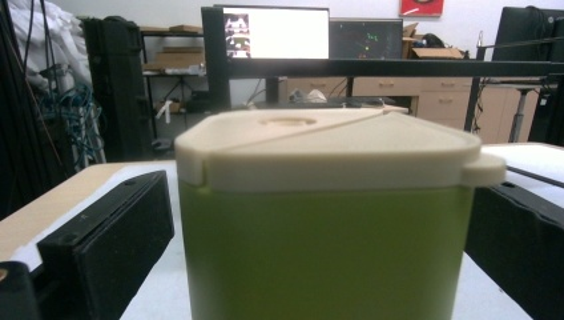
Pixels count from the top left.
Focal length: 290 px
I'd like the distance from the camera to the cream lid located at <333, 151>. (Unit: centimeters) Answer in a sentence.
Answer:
The cream lid located at <333, 151> sits 4.6 cm from the camera.
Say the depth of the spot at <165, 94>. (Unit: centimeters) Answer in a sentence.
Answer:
The spot at <165, 94> is at a depth of 305.7 cm.
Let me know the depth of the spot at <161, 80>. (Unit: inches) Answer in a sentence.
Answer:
The spot at <161, 80> is at a depth of 118.8 in.
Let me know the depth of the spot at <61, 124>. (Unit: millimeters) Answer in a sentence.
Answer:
From the lens, the spot at <61, 124> is about 1724 mm away.
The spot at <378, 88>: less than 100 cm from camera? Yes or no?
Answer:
No
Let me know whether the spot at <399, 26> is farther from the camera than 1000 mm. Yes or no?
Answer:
Yes
